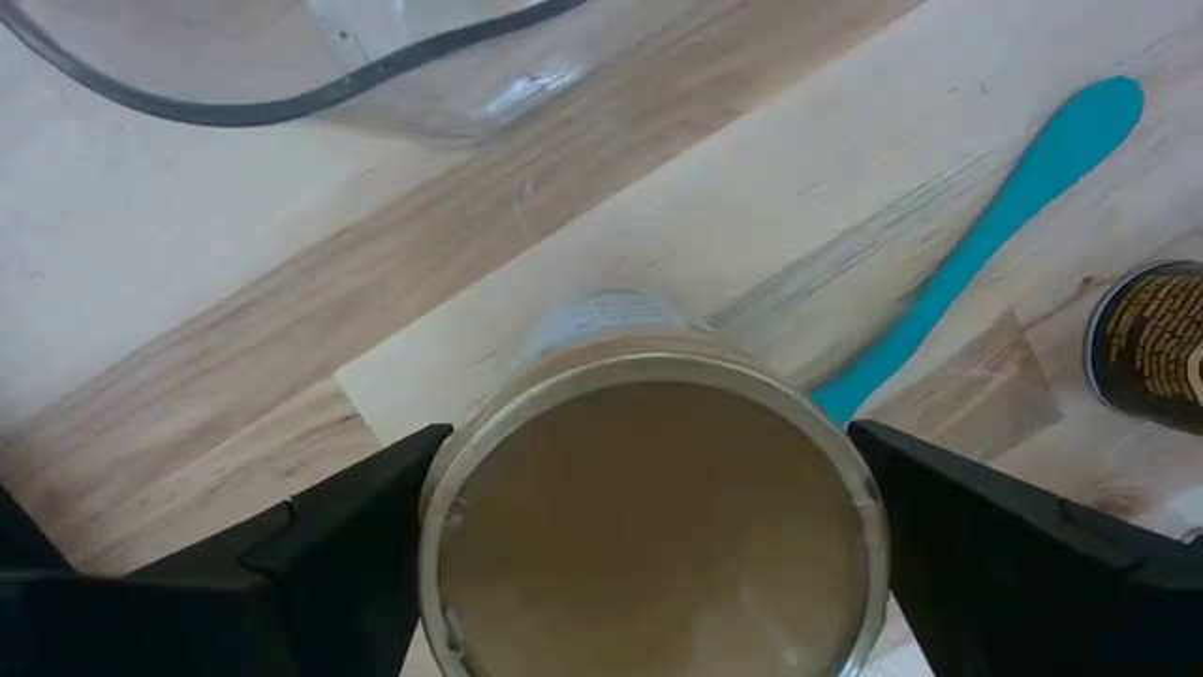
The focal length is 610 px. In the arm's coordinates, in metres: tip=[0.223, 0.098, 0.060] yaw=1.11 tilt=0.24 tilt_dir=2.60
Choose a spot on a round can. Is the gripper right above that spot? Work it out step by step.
Round can: at (655, 508)
Where the gripper would land: (661, 450)
Error right in the picture ≈ -0.004 m
Error up in the picture ≈ 0.001 m
Picture right, in the arm's axes = (cos(yaw), sin(yaw)) = (cos(1.11), sin(1.11)) = (0.445, 0.896)
Picture up, in the arm's axes = (-sin(yaw), cos(yaw)) = (-0.896, 0.445)
Move = error right × picture right + error up × picture up = -0.004 × (0.445, 0.896) + 0.001 × (-0.896, 0.445) = (-0.003, -0.003) m
Goal = tip + move = (0.223, 0.098) + (-0.003, -0.003) = (0.220, 0.095) m
Length of the move = √((-0.003)² + (-0.003)²) = 0.004 m
Lined up (within 0.02 m)? 0.004 < 0.02, so yes
